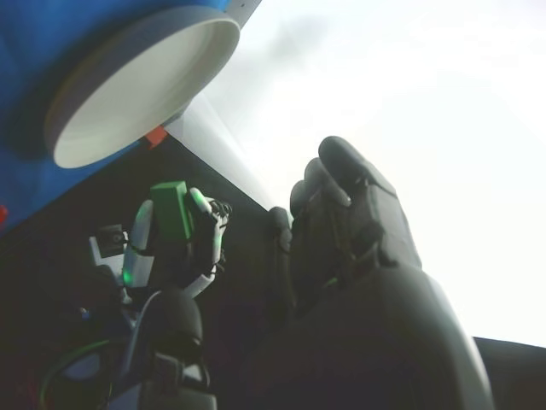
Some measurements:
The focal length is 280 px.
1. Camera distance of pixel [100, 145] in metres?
0.294 m
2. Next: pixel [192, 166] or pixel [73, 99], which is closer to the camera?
Pixel [73, 99]
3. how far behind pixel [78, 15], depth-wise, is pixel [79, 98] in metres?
0.022 m
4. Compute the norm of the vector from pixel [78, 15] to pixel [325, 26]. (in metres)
0.279 m
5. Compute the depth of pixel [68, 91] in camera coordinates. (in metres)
0.169 m
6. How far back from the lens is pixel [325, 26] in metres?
0.340 m
